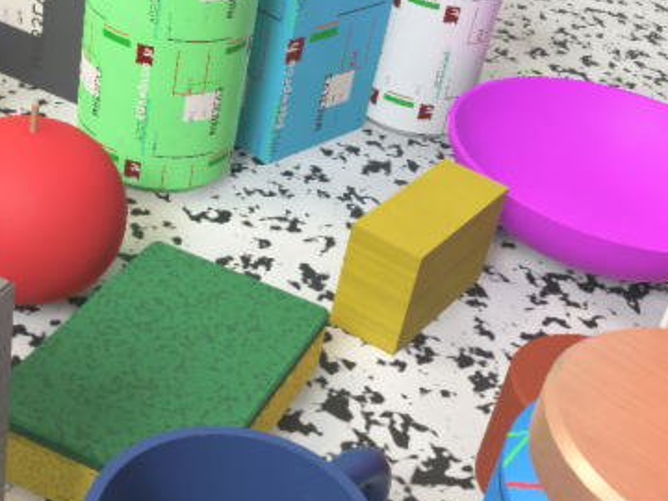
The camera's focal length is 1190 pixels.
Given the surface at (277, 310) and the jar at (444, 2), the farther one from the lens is the jar at (444, 2).
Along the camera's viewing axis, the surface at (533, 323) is 19 inches out.
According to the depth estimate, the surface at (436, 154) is 23 inches from the camera.
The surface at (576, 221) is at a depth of 22 inches.
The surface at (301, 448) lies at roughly 11 inches from the camera.
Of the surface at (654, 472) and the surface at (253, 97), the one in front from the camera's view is the surface at (654, 472).
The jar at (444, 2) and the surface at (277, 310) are 8 inches apart.
